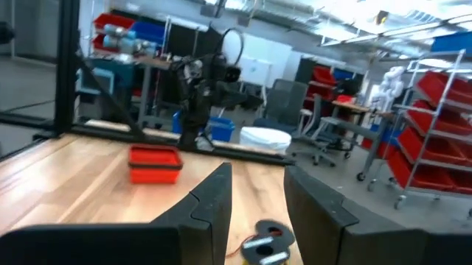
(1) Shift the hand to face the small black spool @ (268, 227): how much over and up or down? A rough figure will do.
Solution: Along its own axes, the gripper should go toward the small black spool @ (268, 227) by 0.04 metres right and 0.23 metres down.
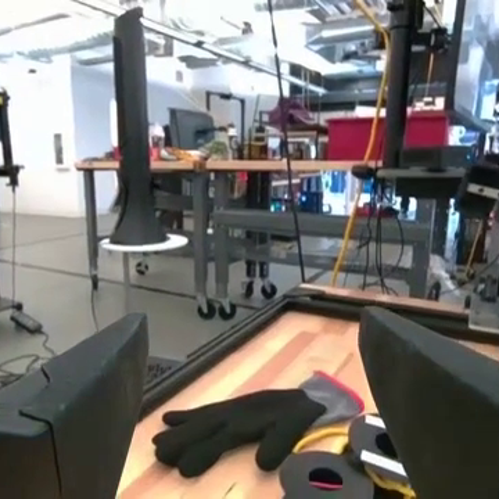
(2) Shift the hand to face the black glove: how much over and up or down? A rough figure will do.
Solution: Along its own axes, the gripper should go toward the black glove by 0.04 metres right and 0.25 metres down.
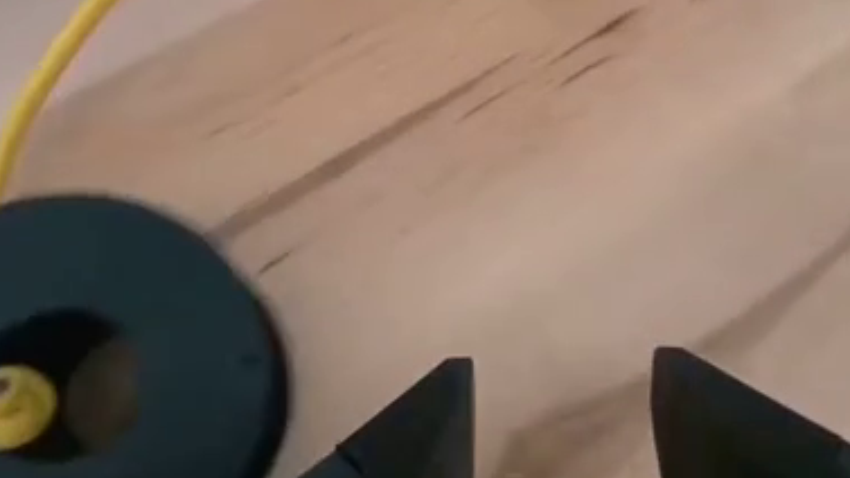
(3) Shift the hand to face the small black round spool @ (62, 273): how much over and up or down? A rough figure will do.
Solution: Along its own axes, the gripper should go toward the small black round spool @ (62, 273) by 0.08 metres left and 0.01 metres up.
